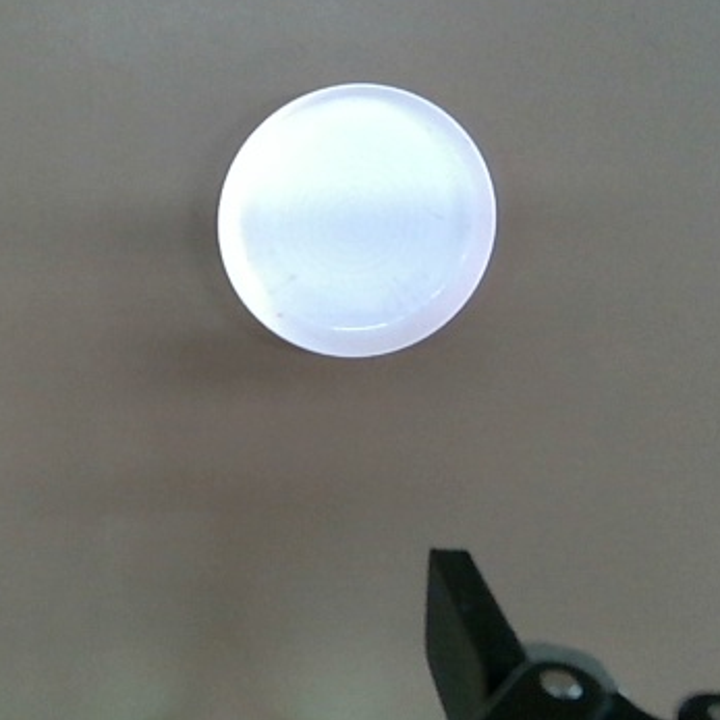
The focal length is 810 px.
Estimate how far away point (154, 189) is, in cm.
54.8
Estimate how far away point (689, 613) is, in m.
0.62
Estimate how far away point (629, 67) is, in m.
0.53
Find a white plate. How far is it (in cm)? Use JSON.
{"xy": [360, 200], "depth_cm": 54.5}
